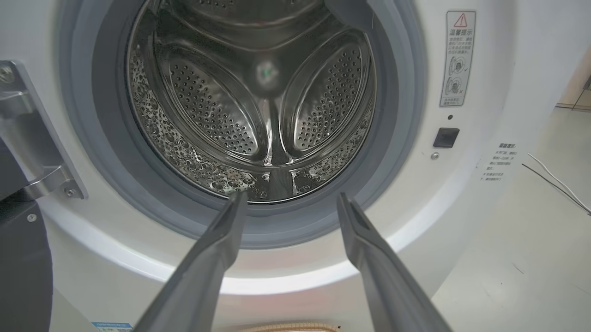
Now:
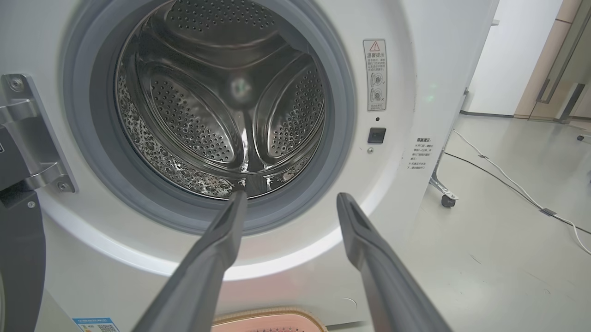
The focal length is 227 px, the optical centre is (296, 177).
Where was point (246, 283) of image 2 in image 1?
[272, 295]
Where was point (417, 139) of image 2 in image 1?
[500, 144]
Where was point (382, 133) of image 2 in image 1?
[453, 135]
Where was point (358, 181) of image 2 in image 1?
[414, 192]
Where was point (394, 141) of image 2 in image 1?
[466, 146]
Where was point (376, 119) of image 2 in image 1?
[449, 117]
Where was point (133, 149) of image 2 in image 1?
[148, 144]
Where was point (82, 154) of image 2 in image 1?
[89, 155]
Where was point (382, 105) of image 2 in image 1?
[460, 99]
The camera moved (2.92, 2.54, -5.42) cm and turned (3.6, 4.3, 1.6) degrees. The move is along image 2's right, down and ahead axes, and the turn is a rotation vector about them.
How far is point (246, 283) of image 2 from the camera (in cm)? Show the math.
In image 1: (272, 295)
Lens distortion: small
Corrected for the turn = (272, 295) rotated by (-3.6, -4.3, -1.6) degrees = (257, 316)
Disparity in y = 316 − 283 = 33 px
Pixels from centre = 316 − 177 = 139 px
Depth = (focal length × move down − pixels from centre × move ahead) / disparity = (227 × 2.54 − 139 × (-5.42)) / 33 = (576.58 − (-753.38)) / 33 = 1329.96 / 33 = 40.3 cm
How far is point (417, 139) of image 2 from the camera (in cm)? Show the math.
In image 1: (500, 144)
Lens distortion: too large to triangulate
Depth by eye ≈ 29.2 cm
